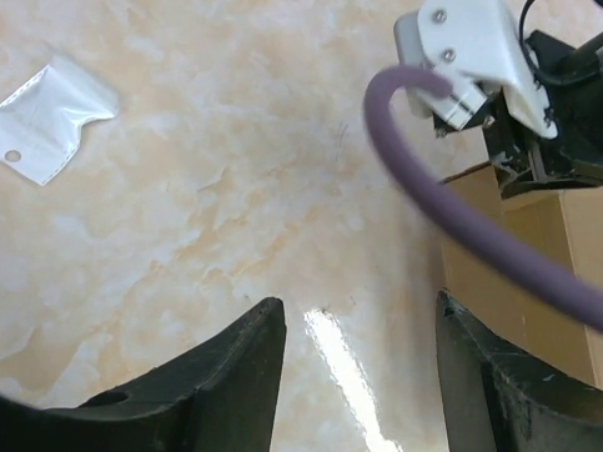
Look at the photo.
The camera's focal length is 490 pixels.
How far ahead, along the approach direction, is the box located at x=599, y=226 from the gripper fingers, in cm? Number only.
13.6

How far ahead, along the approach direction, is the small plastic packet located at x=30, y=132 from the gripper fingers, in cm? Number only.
15.3

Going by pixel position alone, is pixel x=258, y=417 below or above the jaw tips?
Below

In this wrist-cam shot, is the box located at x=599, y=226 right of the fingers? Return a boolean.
True

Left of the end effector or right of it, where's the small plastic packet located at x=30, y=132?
left

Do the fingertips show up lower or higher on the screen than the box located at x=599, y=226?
Lower

